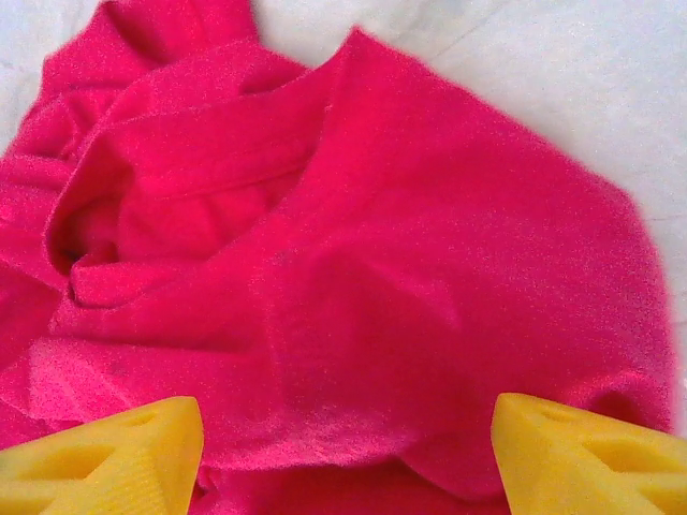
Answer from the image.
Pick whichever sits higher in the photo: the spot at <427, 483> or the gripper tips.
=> the gripper tips
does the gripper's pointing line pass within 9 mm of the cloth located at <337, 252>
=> no
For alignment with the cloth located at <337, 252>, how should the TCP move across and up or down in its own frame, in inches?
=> left: 0.1; up: 0.8
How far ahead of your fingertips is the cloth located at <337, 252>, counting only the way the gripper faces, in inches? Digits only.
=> 1.6
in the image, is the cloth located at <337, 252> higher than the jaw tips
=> yes
